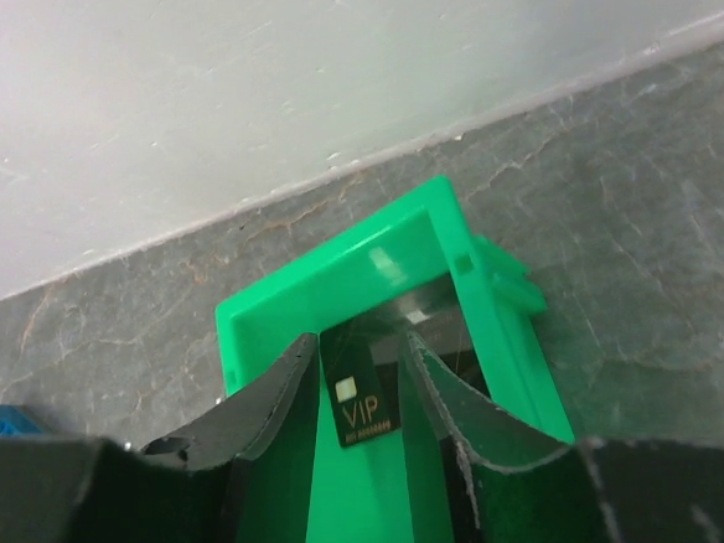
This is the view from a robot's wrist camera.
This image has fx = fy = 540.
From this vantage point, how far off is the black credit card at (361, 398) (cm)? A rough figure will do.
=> 25cm
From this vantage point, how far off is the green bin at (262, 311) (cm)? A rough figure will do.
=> 23cm
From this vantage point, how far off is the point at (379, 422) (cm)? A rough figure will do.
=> 24cm
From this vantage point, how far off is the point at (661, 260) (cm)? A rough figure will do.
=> 21cm
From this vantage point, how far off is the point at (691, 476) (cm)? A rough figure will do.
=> 3cm
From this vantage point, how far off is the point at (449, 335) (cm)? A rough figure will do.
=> 23cm
